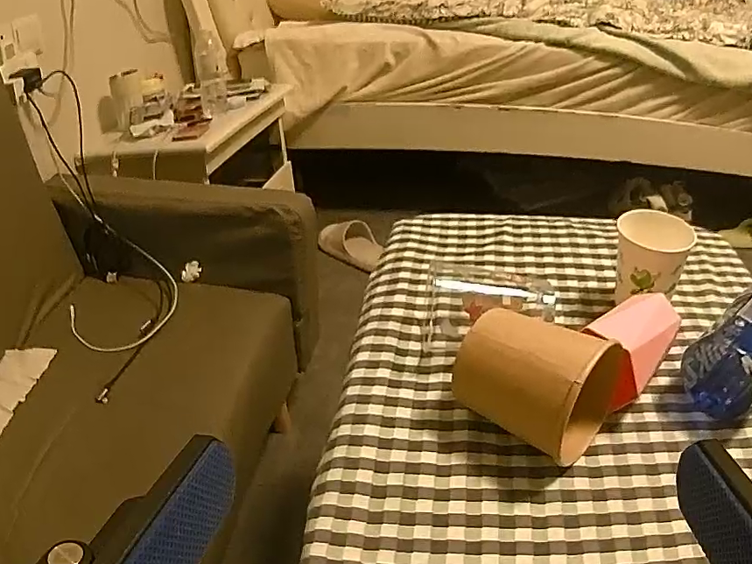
<question>is the blue bottle left or right of the brown paper tub located at (x=540, y=378) in this picture?
[a] left [b] right</question>
<answer>b</answer>
<question>Do you think the brown paper tub located at (x=540, y=378) is narrow enough for the gripper fingers if they open to 17 cm?
[a] Yes [b] No</question>
<answer>a</answer>
